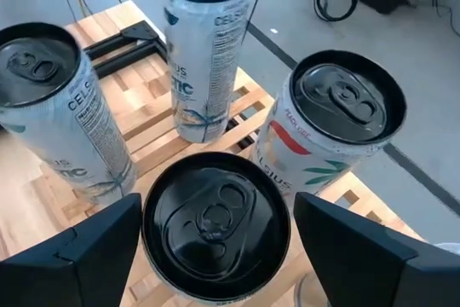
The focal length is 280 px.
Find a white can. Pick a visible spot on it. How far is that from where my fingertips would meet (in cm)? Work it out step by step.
Where the fingertips would meet: pixel (221, 201), depth ≈ 10.9 cm
White can: pixel (44, 101), depth ≈ 12.6 cm
Forward = object depth - fingertip depth = 12.6 - 10.9 = 1.7 cm
Right of the fingertips ≈ -8.0 cm
Down from the fingertips ≈ -4.3 cm
Straight-line distance = √(forward² + right² + down²) = √(1.7² + (-8.0)² + (-4.3)²) = 9.2 cm
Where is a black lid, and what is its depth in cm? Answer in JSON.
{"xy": [217, 217], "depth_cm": 11.2}
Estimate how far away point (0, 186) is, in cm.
44.0
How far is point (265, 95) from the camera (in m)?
0.321
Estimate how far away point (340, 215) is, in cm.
8.1
